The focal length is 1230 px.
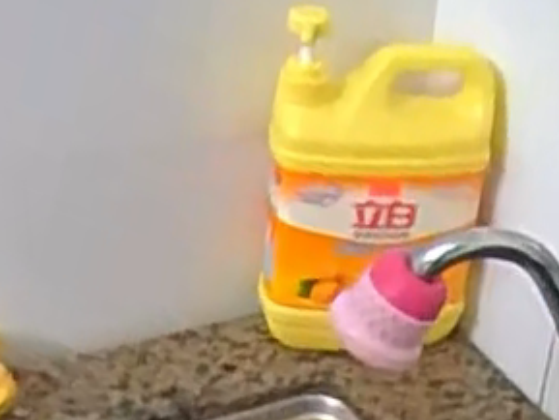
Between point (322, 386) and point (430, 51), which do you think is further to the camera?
point (322, 386)

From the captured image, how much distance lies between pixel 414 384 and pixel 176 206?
0.229 metres

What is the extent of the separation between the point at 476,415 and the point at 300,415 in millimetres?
121

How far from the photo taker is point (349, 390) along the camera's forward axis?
85.3 cm

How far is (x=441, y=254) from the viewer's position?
0.605 meters

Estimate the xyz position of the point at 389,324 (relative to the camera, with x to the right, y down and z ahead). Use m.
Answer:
(0.053, 0.055, 0.586)

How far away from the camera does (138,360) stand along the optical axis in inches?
34.71

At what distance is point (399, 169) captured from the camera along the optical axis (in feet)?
2.591

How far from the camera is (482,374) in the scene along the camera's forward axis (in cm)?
85.7

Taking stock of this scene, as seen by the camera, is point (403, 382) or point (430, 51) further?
point (403, 382)

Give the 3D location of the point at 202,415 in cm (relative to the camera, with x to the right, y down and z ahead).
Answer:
(-5.3, 14.0, 84.4)

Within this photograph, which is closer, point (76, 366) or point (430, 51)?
point (430, 51)

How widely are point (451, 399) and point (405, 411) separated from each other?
33 mm

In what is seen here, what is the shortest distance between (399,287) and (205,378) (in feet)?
1.015

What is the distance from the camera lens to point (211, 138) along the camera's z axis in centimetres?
88.2

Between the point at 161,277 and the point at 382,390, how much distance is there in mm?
225

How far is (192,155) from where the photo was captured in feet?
2.969

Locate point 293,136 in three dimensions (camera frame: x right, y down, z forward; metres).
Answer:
(0.009, -0.047, 0.798)

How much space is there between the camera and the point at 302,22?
2.576ft

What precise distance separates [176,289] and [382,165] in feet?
0.849

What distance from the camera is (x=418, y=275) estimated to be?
0.601 meters
